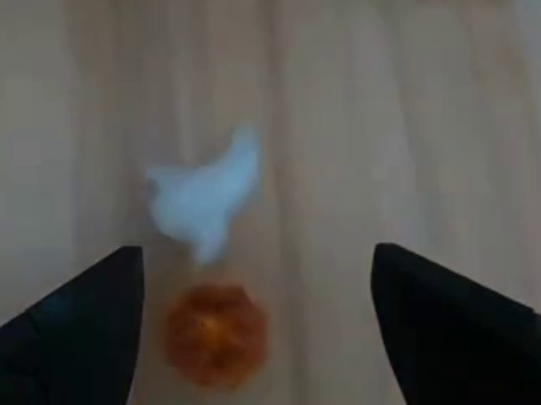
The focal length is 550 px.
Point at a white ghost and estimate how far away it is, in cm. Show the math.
Position in the image: (203, 194)
Endpoints: (156, 227), (257, 181)
Apparent size = sqrt((257 - 156)^2 + (227 - 181)^2) = 111 px
Physical size: about 2.7 cm
Depth = focal length * physical size / apparent size = 550 * 2.7 / 111 = 13.4 cm
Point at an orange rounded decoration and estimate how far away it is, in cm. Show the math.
Position in the image: (218, 323)
Endpoints: (216, 285), (216, 387)
Apparent size = 387 - 285 = 102 px
Physical size: about 2.2 cm
Depth = focal length * physical size / apparent size = 550 * 2.2 / 102 = 11.9 cm
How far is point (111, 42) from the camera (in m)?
0.140
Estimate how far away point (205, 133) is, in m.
0.137
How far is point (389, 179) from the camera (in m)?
0.137
